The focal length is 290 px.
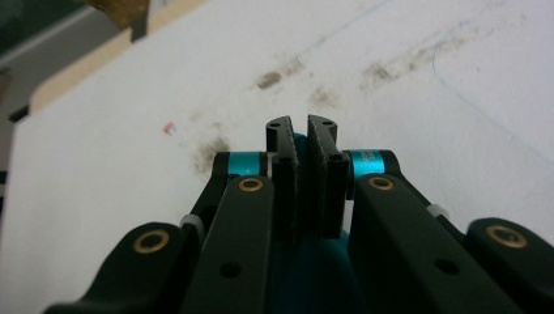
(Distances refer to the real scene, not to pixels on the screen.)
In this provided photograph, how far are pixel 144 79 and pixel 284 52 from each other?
0.416 ft

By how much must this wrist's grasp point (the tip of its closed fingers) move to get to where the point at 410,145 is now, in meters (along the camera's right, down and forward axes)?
(0.059, -0.012, 0.030)

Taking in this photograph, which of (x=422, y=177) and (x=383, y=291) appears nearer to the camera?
(x=383, y=291)

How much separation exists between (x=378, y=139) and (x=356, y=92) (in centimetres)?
3.5

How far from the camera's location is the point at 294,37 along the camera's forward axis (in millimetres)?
210

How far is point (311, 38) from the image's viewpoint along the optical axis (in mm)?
203

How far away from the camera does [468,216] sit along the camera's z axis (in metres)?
0.120

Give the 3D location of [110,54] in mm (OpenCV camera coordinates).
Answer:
(-189, -116, 320)

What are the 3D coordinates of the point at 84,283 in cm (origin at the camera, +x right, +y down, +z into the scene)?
(-11.2, 7.4, 16.4)

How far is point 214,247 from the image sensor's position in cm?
5.5

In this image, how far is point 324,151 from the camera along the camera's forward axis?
9.3cm

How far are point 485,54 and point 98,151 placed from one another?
0.867 feet

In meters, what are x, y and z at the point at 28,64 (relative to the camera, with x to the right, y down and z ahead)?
(-1.729, -0.638, 1.963)

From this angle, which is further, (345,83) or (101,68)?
(101,68)

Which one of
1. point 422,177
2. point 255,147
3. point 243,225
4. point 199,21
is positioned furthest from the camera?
point 199,21

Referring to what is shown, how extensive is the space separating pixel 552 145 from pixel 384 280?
0.118 m

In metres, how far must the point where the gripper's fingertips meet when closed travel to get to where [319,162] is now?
0.016

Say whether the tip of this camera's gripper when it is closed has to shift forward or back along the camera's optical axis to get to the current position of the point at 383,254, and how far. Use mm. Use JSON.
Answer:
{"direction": "back", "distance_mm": 50}

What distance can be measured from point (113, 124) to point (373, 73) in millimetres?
200

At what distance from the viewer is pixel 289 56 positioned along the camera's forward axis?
7.93 inches

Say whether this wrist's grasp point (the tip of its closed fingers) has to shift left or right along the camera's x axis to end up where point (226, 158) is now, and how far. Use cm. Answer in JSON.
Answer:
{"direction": "left", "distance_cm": 2.6}

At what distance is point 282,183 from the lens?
0.291 ft

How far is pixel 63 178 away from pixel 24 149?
7.6 centimetres

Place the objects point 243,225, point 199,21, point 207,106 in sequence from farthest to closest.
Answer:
point 199,21 > point 207,106 > point 243,225

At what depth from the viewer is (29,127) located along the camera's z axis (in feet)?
0.879

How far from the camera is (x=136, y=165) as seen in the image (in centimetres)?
19.6

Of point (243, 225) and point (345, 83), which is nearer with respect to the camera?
point (243, 225)
